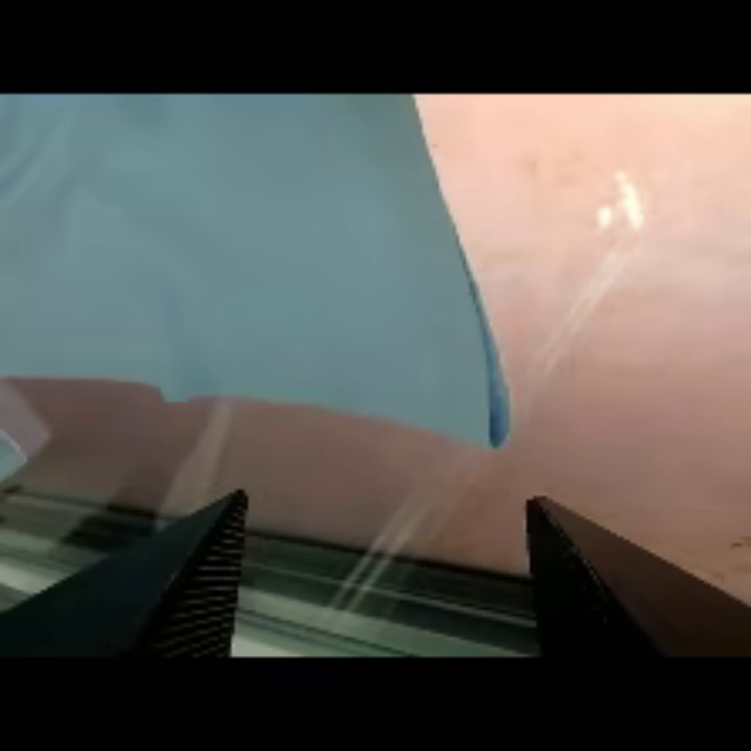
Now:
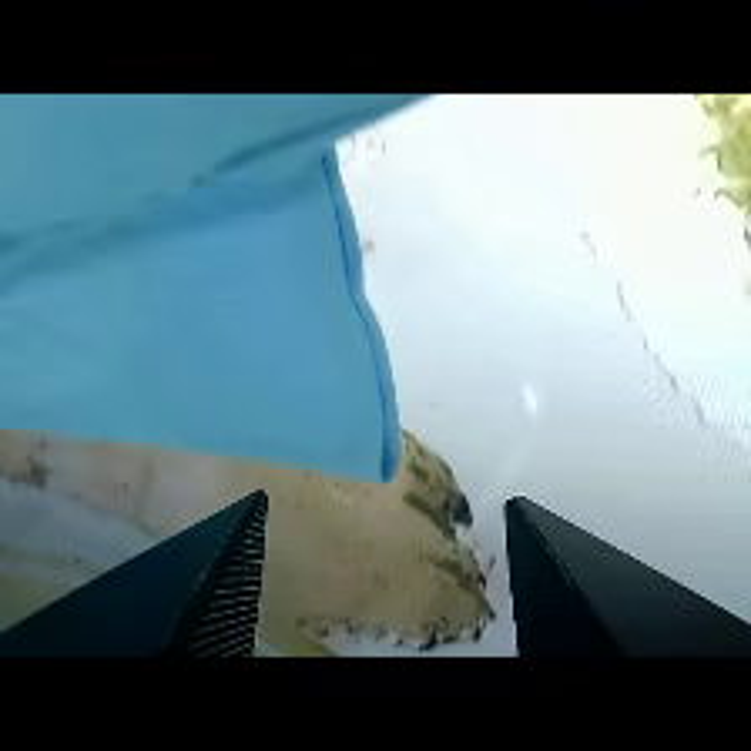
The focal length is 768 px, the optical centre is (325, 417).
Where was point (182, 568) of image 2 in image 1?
on the gripper
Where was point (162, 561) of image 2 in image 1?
on the gripper
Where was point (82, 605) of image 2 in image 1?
on the gripper
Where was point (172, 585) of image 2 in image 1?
on the gripper
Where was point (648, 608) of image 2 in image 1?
on the gripper
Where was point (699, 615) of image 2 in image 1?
on the gripper
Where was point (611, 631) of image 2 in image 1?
on the gripper
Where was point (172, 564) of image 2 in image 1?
on the gripper
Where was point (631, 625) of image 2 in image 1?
on the gripper
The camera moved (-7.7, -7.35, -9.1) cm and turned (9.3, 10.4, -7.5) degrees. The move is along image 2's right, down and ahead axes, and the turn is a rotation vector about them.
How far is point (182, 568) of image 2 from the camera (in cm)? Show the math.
Match in image 1: it moves with the camera, so can't triangulate
Estimated depth ≈ 13.6 cm
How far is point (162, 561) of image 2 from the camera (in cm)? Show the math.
Match in image 1: it moves with the camera, so can't triangulate
Estimated depth ≈ 13.8 cm
